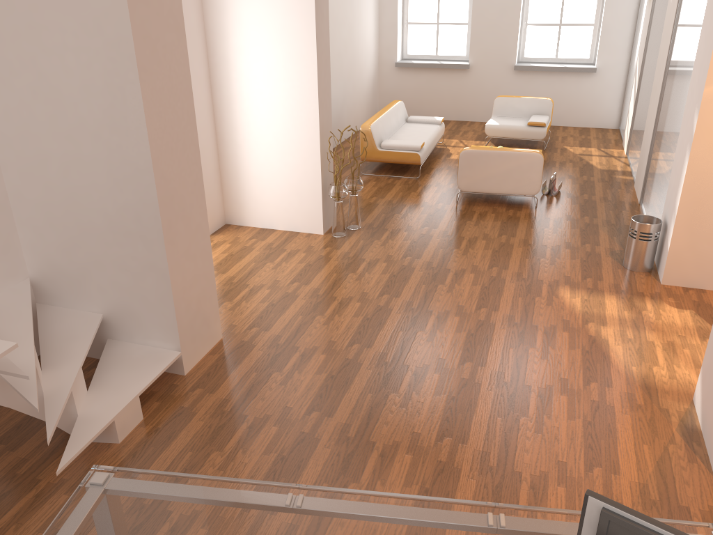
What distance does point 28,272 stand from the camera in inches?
164

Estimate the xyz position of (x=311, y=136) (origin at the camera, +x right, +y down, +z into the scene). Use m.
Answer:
(-0.43, -1.26, 5.93)

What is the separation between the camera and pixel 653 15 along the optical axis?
8.04m

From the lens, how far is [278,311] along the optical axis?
16.0 feet

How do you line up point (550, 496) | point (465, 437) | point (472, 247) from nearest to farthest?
point (550, 496)
point (465, 437)
point (472, 247)

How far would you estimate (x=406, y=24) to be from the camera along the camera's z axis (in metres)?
11.2

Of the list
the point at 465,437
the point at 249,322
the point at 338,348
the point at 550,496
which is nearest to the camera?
the point at 550,496

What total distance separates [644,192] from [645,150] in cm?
57

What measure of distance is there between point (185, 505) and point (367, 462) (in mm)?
1410

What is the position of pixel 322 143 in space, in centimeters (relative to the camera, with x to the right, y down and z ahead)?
(-33, -121, 599)

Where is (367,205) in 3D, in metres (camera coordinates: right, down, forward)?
(0.13, -0.72, 7.15)

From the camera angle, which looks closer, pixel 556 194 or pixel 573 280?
pixel 573 280

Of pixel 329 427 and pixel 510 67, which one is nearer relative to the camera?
pixel 329 427

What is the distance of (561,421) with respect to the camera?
3627 mm

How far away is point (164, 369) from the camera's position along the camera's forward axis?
3.85m

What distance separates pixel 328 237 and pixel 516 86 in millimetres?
6193

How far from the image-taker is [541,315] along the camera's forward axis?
15.7ft

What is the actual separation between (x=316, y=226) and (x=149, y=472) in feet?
14.0

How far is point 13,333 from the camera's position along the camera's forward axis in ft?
11.5

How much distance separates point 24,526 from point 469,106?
32.5 ft

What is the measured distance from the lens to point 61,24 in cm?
330

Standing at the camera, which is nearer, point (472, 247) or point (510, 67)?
point (472, 247)

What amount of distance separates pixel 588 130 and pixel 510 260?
5.87 m
